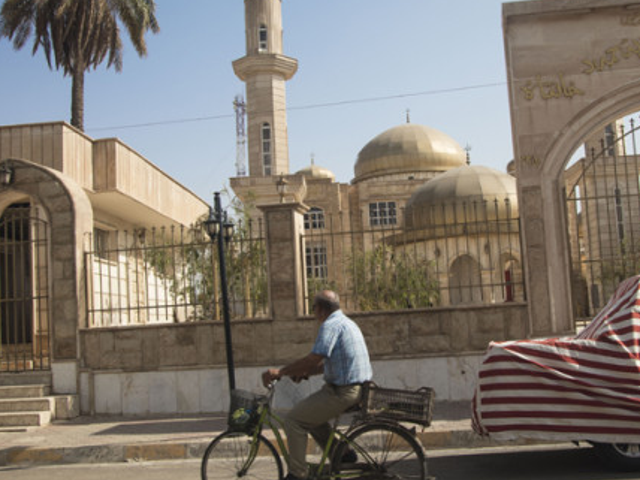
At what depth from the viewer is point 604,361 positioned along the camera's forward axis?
577 cm

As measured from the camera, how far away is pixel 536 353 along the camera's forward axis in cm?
588

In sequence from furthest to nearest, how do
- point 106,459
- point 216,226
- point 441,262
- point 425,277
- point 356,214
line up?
point 356,214, point 441,262, point 425,277, point 216,226, point 106,459

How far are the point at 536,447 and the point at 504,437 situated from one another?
5.10ft

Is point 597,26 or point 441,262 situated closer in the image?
point 597,26

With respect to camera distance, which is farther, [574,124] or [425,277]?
[425,277]

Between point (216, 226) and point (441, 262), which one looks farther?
point (441, 262)

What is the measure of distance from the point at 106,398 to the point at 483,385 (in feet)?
21.9

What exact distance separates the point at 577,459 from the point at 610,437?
2.71ft

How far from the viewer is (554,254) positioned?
10495 millimetres

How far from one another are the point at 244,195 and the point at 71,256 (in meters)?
30.1

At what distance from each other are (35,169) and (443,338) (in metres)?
6.12

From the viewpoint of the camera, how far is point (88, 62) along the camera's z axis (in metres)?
21.3

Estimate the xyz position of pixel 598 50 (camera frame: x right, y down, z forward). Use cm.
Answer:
(377, -257, 1078)

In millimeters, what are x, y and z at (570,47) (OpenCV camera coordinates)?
(3394, -2613, 10820)

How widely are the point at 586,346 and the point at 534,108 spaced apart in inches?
222

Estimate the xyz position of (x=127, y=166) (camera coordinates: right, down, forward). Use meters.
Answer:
(-4.12, -1.58, 17.68)

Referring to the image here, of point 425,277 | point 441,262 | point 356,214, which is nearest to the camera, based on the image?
point 425,277

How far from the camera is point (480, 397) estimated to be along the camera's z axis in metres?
5.98

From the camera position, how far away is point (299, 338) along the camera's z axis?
1070cm

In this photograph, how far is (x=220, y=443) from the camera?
5257 millimetres

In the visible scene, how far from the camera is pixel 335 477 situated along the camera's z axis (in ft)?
16.7

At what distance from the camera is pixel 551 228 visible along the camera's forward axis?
415 inches
